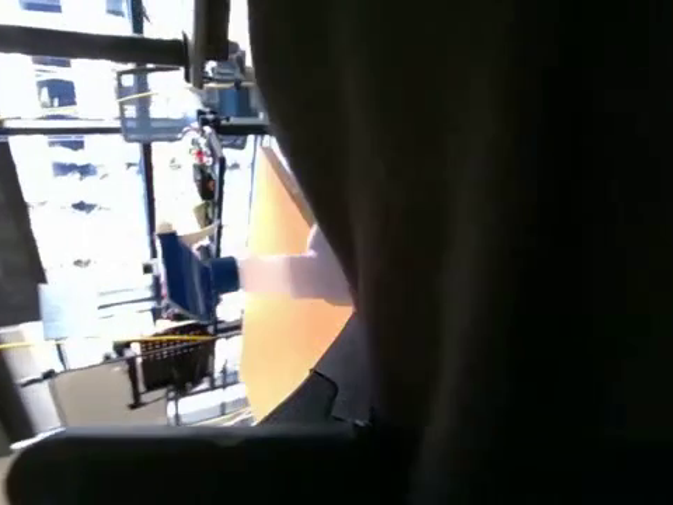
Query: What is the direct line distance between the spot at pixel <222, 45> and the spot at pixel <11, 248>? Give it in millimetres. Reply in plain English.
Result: Between the spot at pixel <222, 45> and the spot at pixel <11, 248>, the distance is 2578 mm.
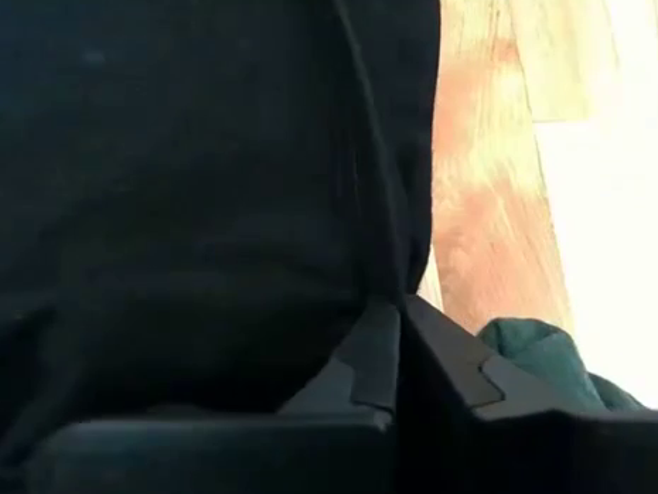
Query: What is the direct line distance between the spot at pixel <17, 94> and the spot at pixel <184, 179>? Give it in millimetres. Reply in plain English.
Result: Between the spot at pixel <17, 94> and the spot at pixel <184, 179>, the distance is 42 mm.
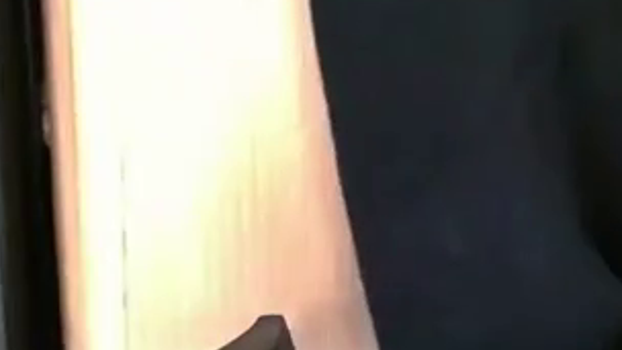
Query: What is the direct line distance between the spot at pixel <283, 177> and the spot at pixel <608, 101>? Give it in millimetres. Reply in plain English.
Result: Between the spot at pixel <283, 177> and the spot at pixel <608, 101>, the distance is 54 mm.
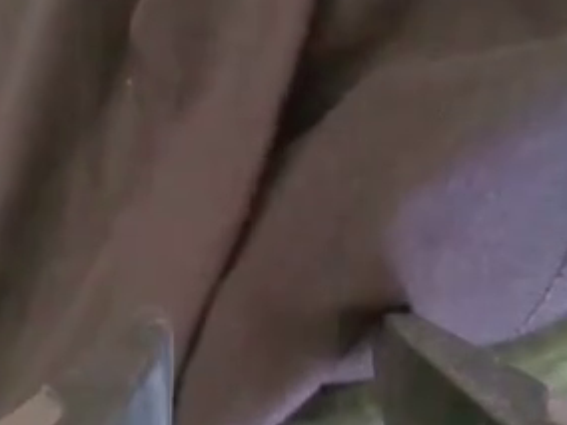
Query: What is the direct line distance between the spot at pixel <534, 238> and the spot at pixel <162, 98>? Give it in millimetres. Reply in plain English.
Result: Between the spot at pixel <534, 238> and the spot at pixel <162, 98>, the distance is 97 mm.
